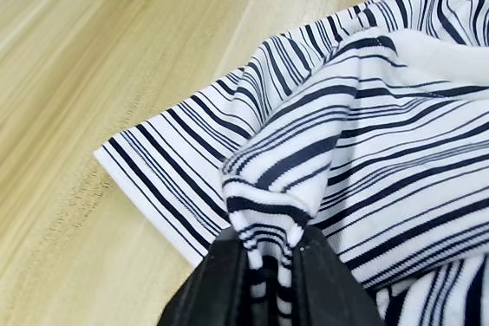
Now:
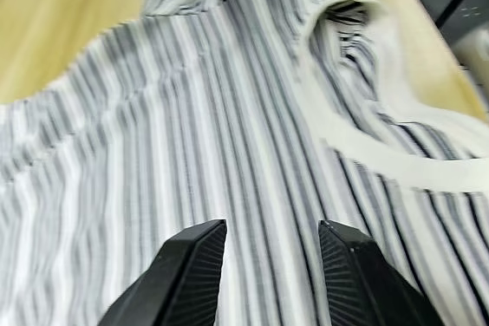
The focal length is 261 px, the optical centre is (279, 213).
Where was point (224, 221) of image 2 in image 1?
moved
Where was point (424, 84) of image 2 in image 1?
out of view
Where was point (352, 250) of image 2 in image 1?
on the gripper
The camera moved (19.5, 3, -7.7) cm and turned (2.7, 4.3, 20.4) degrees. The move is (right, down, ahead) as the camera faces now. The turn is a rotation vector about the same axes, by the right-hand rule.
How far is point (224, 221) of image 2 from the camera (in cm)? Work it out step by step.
Same point in image 1: it moved, so can't triangulate
Estimated depth ≈ 9.8 cm
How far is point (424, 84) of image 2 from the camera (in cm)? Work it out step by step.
Same point in image 1: out of view, so can't triangulate
Estimated depth ≈ 17.3 cm
